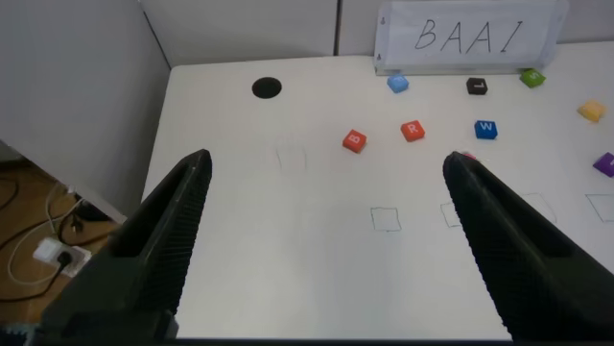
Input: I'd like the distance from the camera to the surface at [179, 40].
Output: 65.3 centimeters.
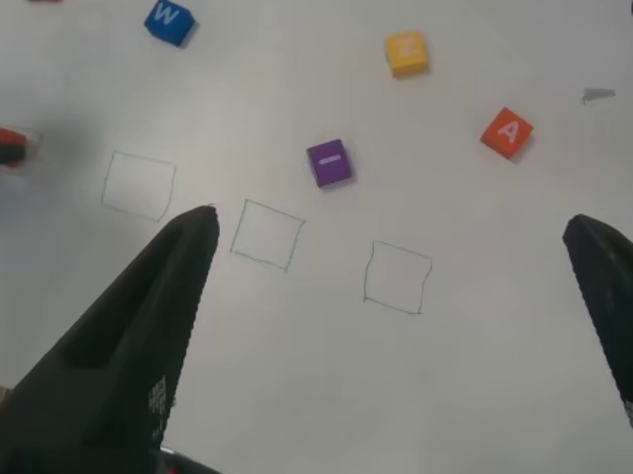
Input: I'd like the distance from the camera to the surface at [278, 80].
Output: 41.6 centimeters.
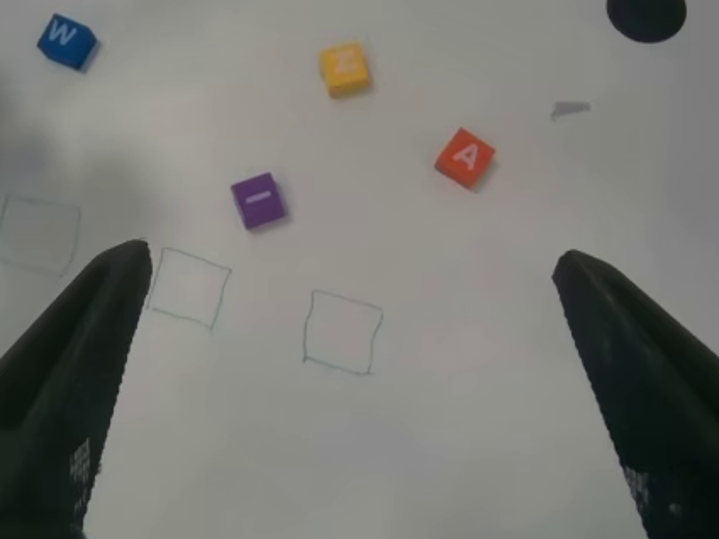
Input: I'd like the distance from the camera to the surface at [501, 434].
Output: 37.3 centimeters.
